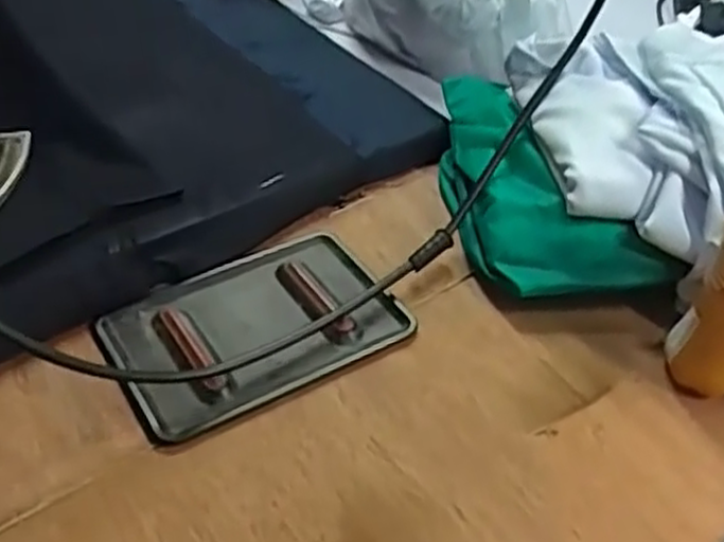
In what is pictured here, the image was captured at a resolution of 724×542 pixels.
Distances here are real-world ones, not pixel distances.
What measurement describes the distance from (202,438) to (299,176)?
27.8cm

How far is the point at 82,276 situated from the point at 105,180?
0.11m

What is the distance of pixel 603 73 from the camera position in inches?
28.25

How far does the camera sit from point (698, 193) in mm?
635

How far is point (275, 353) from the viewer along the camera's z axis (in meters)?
0.60

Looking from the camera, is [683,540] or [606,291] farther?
[606,291]

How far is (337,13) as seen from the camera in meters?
1.06

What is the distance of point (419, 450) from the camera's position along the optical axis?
560 millimetres

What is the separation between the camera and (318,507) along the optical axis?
52.2 centimetres

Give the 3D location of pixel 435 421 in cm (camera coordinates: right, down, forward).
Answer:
(5.2, 10.8, 57.9)

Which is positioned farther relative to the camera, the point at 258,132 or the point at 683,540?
the point at 258,132

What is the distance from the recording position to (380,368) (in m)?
0.61

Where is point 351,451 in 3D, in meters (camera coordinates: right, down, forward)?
(-0.007, 0.124, 0.556)

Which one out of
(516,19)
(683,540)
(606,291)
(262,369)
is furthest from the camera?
(516,19)

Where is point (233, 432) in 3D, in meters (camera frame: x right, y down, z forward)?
(-0.089, 0.112, 0.565)

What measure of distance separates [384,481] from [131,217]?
1.020ft

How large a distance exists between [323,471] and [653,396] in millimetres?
262

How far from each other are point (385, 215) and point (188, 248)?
0.627 feet

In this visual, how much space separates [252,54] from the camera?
90.2cm

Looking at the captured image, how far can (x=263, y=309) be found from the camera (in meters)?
0.64

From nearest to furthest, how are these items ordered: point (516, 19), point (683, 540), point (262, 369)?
point (683, 540)
point (262, 369)
point (516, 19)

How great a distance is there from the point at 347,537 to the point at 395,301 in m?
0.22

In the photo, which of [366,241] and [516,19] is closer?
[366,241]
